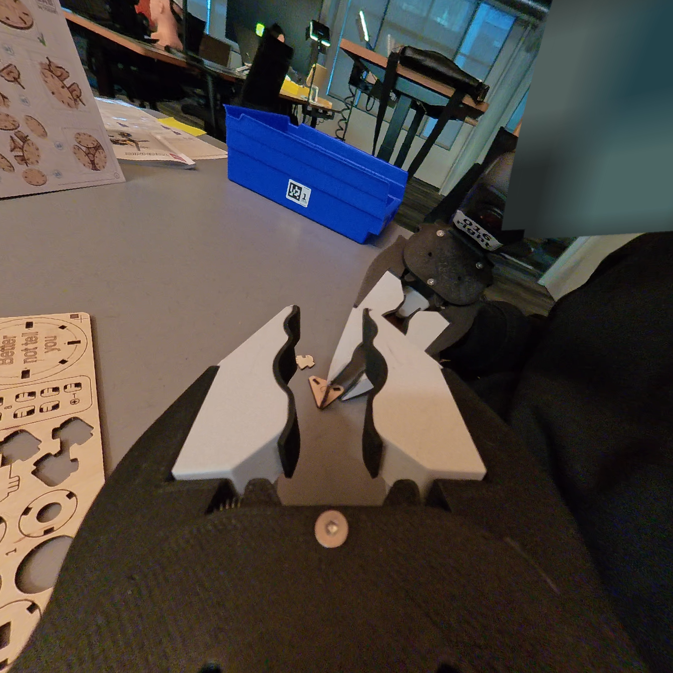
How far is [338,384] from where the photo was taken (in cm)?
22.6

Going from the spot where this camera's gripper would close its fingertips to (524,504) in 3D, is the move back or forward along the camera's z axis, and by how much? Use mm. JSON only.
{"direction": "back", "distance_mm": 95}

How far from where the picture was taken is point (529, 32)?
181.20 inches

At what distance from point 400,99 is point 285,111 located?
2713mm

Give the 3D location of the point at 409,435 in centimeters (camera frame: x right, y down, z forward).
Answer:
(1.9, 2.5, 7.2)

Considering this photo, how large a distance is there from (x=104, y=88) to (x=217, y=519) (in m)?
2.804

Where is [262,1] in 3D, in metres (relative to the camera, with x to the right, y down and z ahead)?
(-1.154, -5.220, 4.396)

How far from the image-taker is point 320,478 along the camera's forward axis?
0.171 m

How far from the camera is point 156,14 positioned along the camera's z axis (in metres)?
1.923

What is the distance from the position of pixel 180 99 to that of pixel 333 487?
121.37 inches

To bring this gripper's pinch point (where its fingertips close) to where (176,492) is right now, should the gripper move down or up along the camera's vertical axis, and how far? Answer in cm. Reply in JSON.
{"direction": "down", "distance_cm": 4.7}

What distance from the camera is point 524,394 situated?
9.56 inches

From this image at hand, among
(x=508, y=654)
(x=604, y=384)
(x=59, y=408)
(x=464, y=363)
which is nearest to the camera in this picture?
(x=508, y=654)

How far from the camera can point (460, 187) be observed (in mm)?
2319

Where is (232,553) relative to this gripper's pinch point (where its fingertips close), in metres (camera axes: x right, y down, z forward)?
(-0.017, 0.051, -0.106)

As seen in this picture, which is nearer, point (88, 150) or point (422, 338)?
point (422, 338)

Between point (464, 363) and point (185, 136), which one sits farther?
point (185, 136)

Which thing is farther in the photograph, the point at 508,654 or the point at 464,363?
the point at 464,363

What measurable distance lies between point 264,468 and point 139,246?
29.7 centimetres

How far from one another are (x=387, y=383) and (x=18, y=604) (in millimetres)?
152

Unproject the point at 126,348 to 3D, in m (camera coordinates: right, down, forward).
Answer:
(-0.142, 0.008, 0.192)

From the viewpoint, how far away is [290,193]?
468 millimetres

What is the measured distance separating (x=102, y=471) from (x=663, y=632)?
26.0 cm

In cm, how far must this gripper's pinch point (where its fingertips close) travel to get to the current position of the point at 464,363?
22.2

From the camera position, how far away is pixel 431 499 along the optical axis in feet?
0.215

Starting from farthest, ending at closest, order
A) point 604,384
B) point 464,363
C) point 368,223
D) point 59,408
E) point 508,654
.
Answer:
1. point 368,223
2. point 464,363
3. point 604,384
4. point 59,408
5. point 508,654

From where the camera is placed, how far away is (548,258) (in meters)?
3.995
